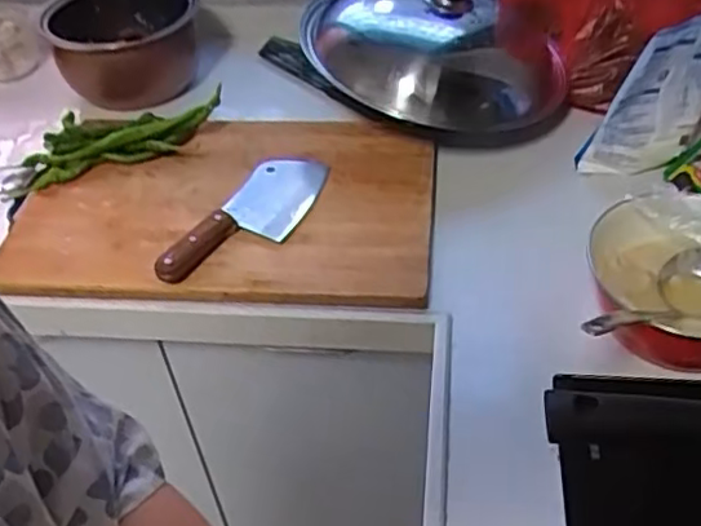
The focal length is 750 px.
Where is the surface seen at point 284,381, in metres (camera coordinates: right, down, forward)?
(-0.072, 0.130, 0.825)

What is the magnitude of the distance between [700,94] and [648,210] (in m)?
0.223

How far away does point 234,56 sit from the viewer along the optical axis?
1.083m

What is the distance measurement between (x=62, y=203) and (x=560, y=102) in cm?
59.7

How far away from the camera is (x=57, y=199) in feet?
2.737

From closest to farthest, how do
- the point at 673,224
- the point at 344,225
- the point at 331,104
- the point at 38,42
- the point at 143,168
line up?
the point at 673,224 → the point at 344,225 → the point at 143,168 → the point at 331,104 → the point at 38,42

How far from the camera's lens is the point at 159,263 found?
0.722 meters

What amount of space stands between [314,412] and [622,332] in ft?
1.204

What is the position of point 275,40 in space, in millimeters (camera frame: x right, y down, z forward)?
(-104, -310, 1058)

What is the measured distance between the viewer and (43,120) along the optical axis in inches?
41.81

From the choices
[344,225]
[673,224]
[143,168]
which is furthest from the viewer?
[143,168]

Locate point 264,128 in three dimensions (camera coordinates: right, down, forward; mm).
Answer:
(-102, -159, 898)

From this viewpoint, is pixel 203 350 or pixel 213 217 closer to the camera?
pixel 213 217

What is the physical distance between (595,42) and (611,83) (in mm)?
55

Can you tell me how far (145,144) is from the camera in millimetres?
874

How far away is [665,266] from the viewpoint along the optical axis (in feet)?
2.324

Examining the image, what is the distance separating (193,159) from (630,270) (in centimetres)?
49.4

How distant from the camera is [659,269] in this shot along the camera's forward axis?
2.333ft

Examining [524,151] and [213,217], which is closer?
[213,217]

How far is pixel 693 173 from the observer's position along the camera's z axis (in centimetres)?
79.1

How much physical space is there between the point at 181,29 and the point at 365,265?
0.467 m

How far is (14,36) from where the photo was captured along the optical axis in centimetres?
105.1

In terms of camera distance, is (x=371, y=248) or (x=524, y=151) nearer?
(x=371, y=248)
